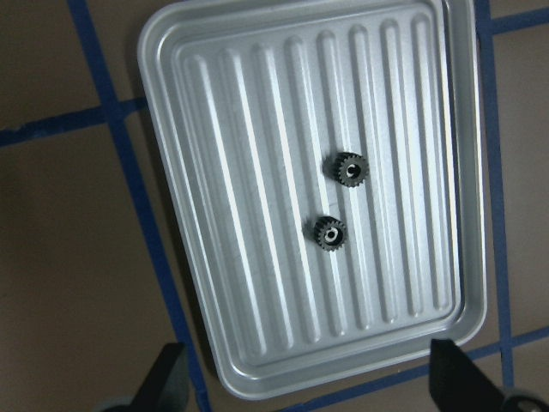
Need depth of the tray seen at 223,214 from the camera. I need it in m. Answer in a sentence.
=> The distance from the camera to the tray seen at 223,214 is 0.262 m.
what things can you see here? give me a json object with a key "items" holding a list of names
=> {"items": ["silver metal tray", "dark toothed gear", "dark toothed gear", "brown surface with blue lines", "black gripper fingers"]}
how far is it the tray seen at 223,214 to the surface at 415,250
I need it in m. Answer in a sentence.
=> The actual distance between the tray seen at 223,214 and the surface at 415,250 is close to 0.141 m.
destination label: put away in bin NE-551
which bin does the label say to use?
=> the label says to use bin NE-551.
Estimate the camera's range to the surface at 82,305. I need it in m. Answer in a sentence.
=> The camera is separated from the surface at 82,305 by 0.264 m.
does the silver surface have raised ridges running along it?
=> yes, it does
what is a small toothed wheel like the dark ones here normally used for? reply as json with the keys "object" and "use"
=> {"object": "gear", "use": "passing turning motion between parts of a machine"}
